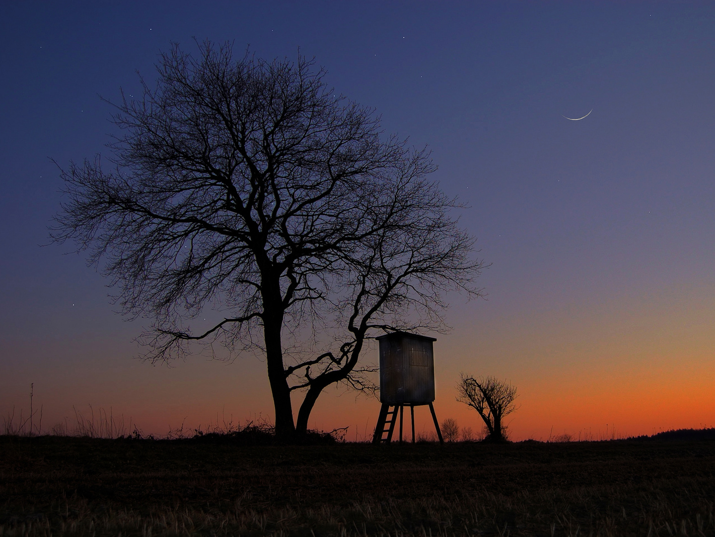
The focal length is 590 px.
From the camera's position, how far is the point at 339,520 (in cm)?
583

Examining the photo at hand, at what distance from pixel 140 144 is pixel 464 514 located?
1485cm

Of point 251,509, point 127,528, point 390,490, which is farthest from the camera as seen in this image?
point 390,490

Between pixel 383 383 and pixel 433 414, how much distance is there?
7.16 ft

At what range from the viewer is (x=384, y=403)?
2009cm

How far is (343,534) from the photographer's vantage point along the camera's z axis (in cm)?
494

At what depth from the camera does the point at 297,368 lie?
18.7 metres

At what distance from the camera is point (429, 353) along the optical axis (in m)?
21.0

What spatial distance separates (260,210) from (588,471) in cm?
1161

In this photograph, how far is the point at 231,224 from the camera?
1801cm

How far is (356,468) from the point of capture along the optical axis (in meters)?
11.4

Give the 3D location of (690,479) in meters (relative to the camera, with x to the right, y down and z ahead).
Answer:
(5.33, 3.37, 9.31)

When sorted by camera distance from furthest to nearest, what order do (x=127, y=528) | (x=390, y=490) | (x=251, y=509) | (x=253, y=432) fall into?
1. (x=253, y=432)
2. (x=390, y=490)
3. (x=251, y=509)
4. (x=127, y=528)

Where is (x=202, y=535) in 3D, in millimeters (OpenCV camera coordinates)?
(-1360, 2335, 5222)

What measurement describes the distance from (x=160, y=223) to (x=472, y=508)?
13.7 m

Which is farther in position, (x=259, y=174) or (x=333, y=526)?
(x=259, y=174)

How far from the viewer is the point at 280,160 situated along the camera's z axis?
59.7ft

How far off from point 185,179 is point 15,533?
44.7ft

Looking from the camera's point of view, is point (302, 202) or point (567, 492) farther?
point (302, 202)

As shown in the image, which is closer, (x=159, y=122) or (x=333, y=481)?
(x=333, y=481)

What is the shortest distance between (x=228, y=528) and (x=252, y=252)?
42.8 ft

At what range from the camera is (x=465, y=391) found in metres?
24.6

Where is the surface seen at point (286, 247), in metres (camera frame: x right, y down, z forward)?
(-2.19, -0.64, 18.24)
